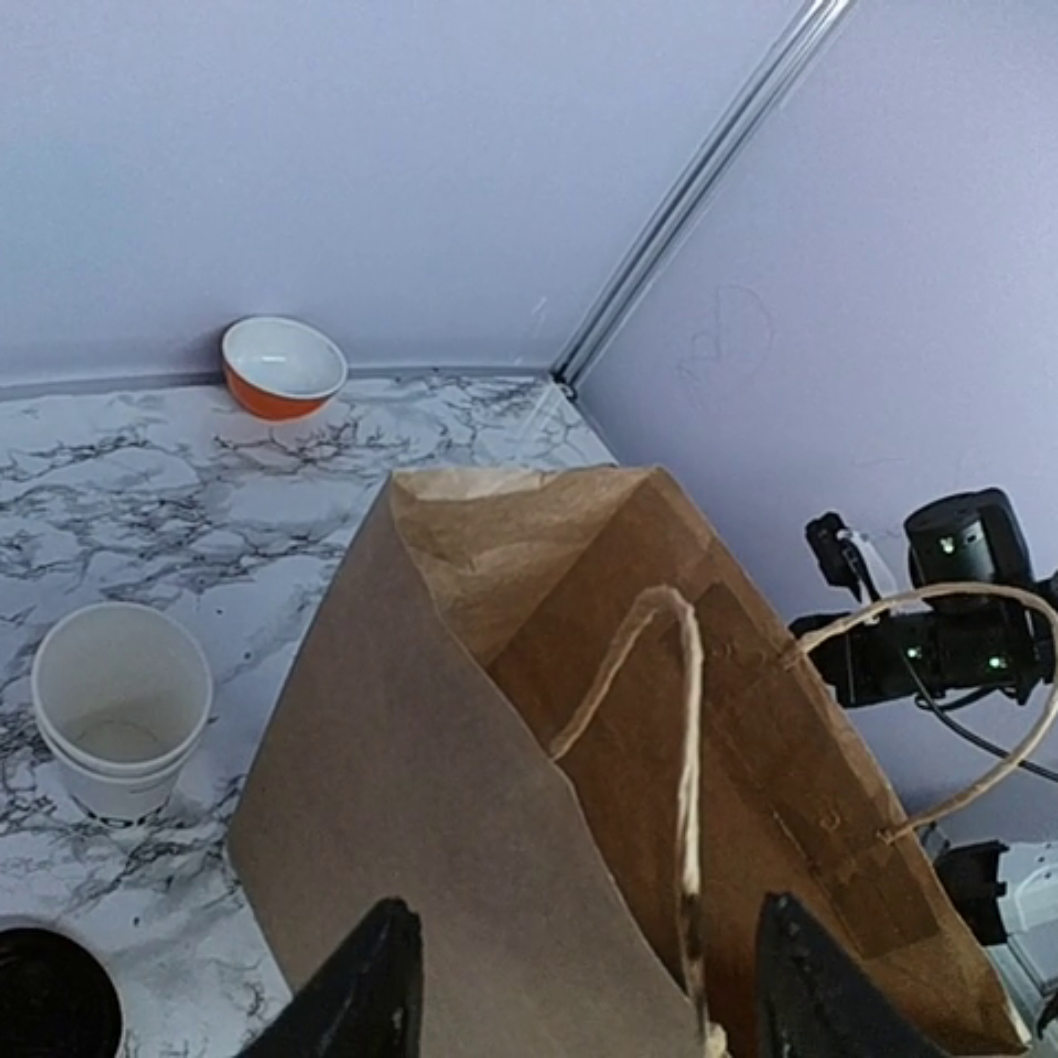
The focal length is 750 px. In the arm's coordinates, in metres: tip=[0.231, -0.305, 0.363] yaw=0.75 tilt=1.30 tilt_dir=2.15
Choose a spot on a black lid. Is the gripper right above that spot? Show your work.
Black lid: pixel (34, 997)
Going straight down, the gripper lands: below the picture
Gap right in the picture ≈ -0.119 m
Gap up in the picture ≈ 0.003 m
Picture right, in the arm's axes = (cos(yaw), sin(yaw)) = (cos(0.75), sin(0.75)) = (0.732, 0.682)
Picture up, in the arm's axes = (-sin(yaw), cos(yaw)) = (-0.682, 0.732)
Move = gap right * picture right + gap up * picture up = -0.119 * (0.732, 0.682) + 0.003 * (-0.682, 0.732) = (-0.089, -0.079) m
Target = tip + move = (0.231, -0.305) + (-0.089, -0.079) = (0.142, -0.384) m
Distance to move = sqrt((-0.089)^2 + (-0.079)^2) = 0.119 m
Lined up (within 0.02 m)? 0.119 >= 0.02, so no
